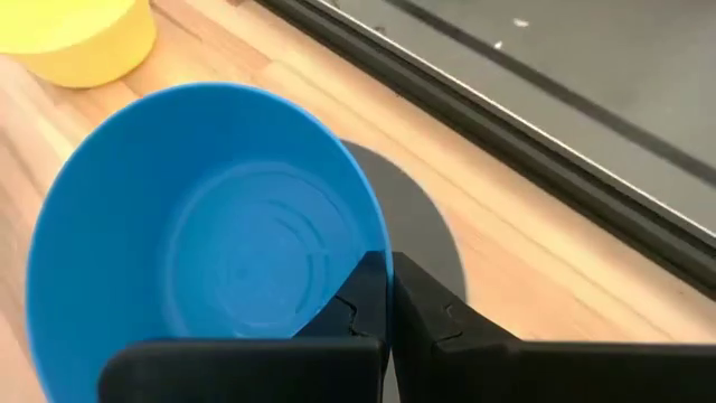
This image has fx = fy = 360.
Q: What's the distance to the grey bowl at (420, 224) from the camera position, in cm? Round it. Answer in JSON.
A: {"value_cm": 22}
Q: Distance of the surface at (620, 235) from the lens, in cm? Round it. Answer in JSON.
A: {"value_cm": 22}
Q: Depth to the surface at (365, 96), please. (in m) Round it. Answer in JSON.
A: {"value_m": 0.27}
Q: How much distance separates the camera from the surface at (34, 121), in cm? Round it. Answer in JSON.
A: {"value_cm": 27}
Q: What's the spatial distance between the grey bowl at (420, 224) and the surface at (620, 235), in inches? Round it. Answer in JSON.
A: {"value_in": 5}
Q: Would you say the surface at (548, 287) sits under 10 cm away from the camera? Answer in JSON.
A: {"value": false}
